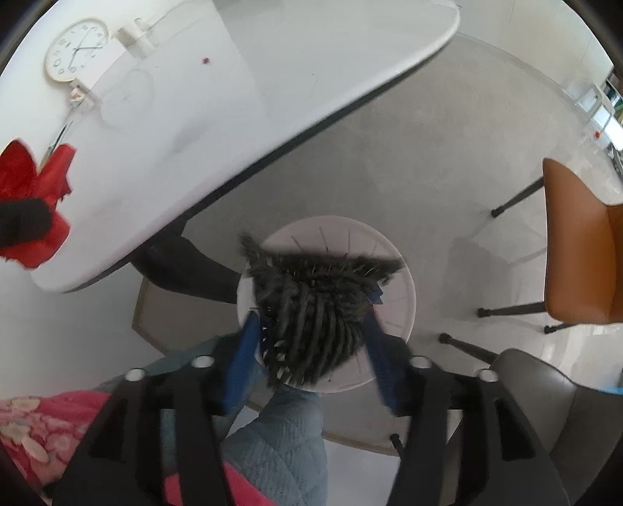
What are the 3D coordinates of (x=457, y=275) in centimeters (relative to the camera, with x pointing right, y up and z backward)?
(55.3, -6.8, -77.7)

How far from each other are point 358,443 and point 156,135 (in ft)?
3.358

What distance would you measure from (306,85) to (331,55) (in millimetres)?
46

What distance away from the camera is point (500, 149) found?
0.832 m

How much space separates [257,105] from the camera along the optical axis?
13.5 cm

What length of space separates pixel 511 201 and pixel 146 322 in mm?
1671

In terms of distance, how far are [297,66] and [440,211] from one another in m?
0.871

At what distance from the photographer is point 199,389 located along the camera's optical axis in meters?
0.062

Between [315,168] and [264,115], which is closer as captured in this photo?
[264,115]

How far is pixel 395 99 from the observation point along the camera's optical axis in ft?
3.185

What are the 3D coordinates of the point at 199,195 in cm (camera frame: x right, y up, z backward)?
(-6.5, 3.6, -12.6)

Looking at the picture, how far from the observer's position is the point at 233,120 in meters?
0.136

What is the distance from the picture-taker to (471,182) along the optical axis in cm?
83.2

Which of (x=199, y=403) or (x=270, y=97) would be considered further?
(x=270, y=97)

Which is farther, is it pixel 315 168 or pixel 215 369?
pixel 315 168

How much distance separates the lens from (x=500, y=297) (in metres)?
0.723

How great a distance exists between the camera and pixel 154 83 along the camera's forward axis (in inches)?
7.45
